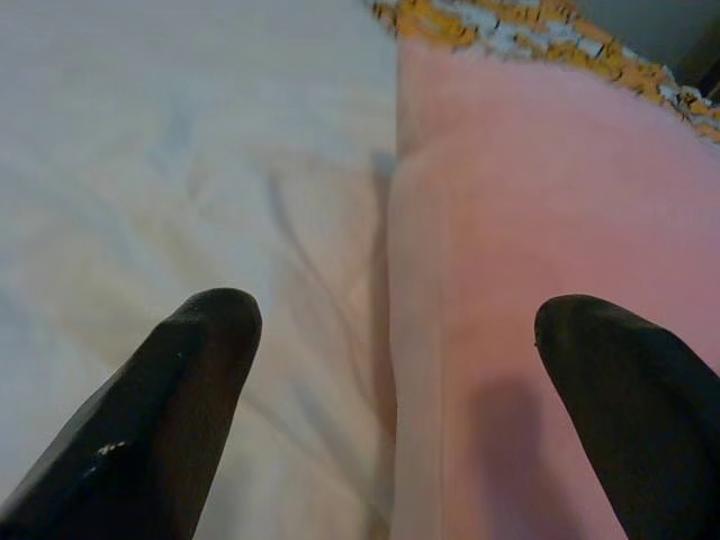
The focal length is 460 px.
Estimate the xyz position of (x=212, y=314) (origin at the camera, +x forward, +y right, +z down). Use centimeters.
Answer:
(8.7, -2.9, 0.9)

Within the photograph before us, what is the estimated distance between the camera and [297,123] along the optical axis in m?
0.43

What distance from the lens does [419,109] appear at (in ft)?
0.95

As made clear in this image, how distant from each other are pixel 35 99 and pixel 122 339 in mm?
240

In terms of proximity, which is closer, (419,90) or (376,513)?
(376,513)

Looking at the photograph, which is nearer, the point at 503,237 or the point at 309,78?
the point at 503,237

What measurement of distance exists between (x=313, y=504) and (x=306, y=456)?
0.071ft

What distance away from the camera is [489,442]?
0.13 m

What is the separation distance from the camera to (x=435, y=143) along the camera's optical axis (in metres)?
0.26

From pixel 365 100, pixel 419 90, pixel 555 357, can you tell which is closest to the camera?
pixel 555 357

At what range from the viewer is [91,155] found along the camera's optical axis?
318mm

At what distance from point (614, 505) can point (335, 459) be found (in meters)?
0.17

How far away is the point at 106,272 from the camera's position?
0.833ft

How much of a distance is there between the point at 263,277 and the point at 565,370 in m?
0.22

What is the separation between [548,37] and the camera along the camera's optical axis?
95.7 centimetres

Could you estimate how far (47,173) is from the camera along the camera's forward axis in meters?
0.29

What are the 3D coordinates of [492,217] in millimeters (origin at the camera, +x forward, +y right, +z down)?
(198, 56, -23)

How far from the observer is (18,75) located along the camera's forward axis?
358 mm

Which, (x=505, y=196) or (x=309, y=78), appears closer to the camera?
(x=505, y=196)

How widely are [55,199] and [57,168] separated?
0.03m

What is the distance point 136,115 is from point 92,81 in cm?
6.0

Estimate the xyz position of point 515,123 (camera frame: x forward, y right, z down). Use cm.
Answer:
(24.6, 8.3, -8.0)

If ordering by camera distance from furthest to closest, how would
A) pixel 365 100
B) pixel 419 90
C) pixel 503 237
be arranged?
pixel 365 100
pixel 419 90
pixel 503 237
